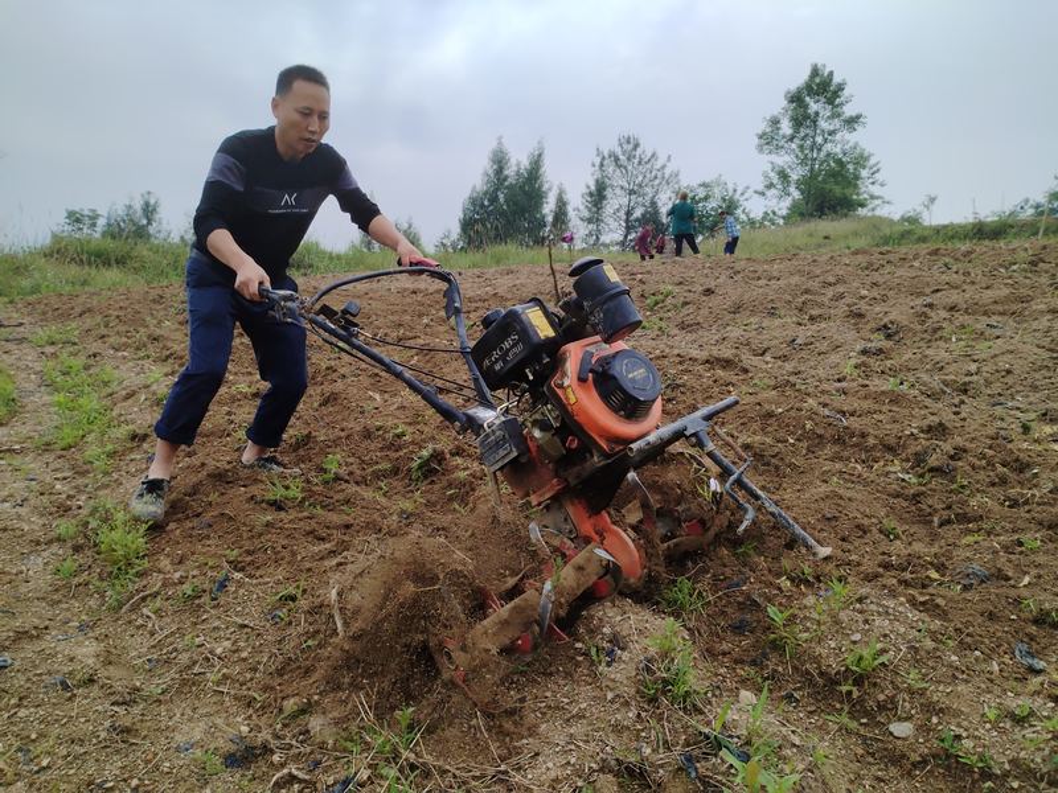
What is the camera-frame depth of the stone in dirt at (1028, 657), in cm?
212.4
